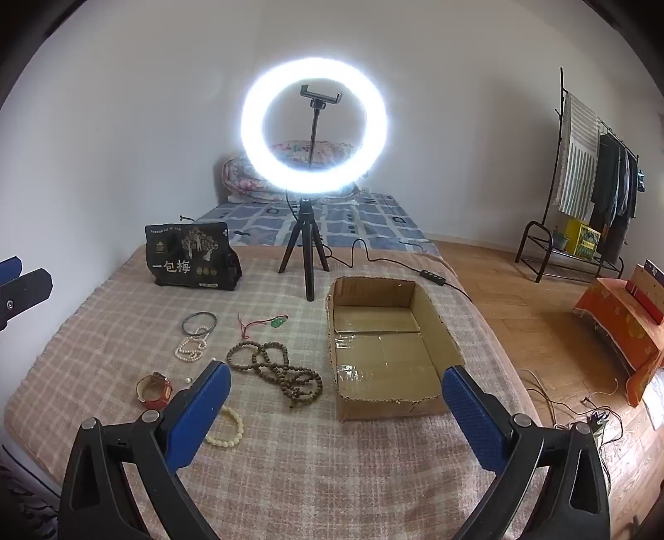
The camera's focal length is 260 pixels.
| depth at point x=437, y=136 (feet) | 5 |
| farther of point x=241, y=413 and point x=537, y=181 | point x=537, y=181 |
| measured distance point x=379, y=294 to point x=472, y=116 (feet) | 6 |
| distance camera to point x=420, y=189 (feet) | 6 |
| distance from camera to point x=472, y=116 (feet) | 4 |
